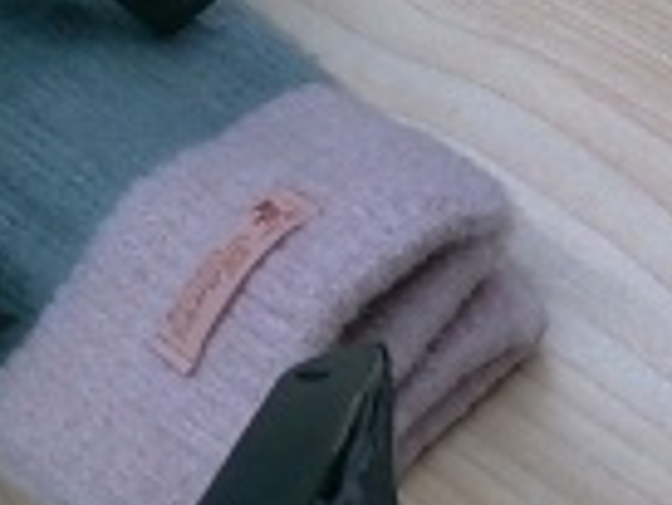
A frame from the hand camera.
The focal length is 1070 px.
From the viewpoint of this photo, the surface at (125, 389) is 16.4 centimetres away.
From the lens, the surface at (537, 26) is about 23.0 centimetres away.
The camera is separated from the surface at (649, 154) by 20.6 centimetres.
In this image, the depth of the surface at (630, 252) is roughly 19.5 centimetres.
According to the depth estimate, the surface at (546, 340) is 19.0 centimetres from the camera.
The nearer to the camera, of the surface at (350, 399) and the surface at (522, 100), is the surface at (350, 399).
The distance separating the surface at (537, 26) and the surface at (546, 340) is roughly 7.6 centimetres.
